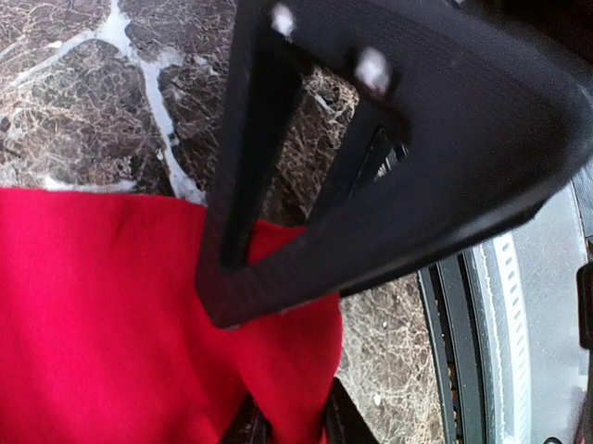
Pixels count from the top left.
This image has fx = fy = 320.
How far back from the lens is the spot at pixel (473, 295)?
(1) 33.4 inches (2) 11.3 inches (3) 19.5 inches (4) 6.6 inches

(4) 6.6 inches

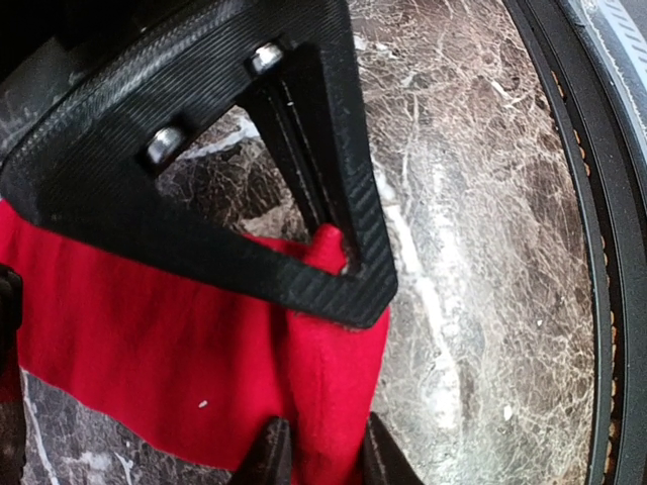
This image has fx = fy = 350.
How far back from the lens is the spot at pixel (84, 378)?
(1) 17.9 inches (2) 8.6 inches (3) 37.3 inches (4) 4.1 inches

(4) 4.1 inches

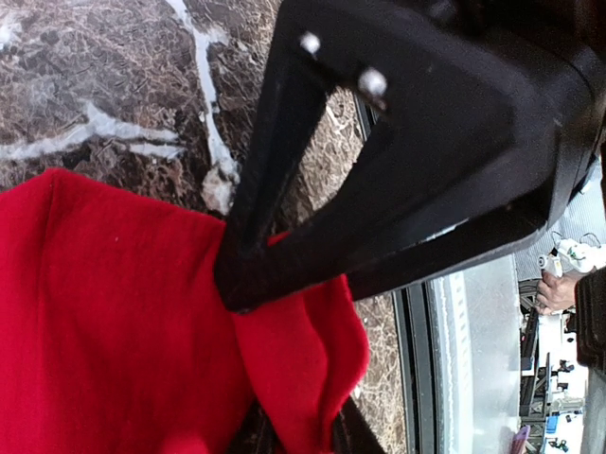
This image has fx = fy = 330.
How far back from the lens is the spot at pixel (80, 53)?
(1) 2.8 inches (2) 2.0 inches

(1) 2.8 inches

